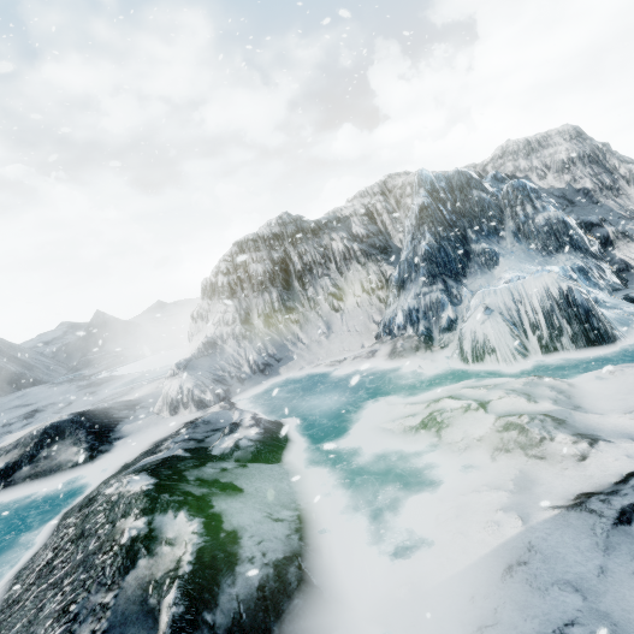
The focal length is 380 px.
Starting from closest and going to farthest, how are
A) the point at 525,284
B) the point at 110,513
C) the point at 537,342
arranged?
the point at 110,513
the point at 537,342
the point at 525,284

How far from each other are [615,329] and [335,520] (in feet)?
22.0

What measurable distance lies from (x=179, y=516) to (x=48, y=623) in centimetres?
142

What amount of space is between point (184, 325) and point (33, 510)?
30463mm

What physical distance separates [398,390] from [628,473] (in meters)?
4.78

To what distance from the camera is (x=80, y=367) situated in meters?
28.3

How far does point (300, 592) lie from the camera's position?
139 inches

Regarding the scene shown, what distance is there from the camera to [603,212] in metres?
13.9

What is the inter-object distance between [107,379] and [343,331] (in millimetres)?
13123

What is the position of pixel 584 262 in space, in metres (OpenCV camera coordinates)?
(7.49, -1.49, 10.81)

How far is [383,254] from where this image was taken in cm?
1578

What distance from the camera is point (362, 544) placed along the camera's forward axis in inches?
166

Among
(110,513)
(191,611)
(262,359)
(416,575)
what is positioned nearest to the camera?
(191,611)

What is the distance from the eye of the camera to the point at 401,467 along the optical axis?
554cm

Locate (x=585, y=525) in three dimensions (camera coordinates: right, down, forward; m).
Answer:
(2.43, 1.89, 3.35)

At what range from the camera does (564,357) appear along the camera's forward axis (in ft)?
24.6

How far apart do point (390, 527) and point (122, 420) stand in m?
8.87

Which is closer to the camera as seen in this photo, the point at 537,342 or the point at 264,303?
the point at 537,342

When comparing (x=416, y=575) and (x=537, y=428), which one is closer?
(x=416, y=575)

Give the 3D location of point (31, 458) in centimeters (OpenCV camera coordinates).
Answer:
(-691, 346, 922)

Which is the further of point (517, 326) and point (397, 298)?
point (397, 298)

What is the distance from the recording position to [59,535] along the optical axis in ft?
15.7

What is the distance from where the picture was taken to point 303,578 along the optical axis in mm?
3683
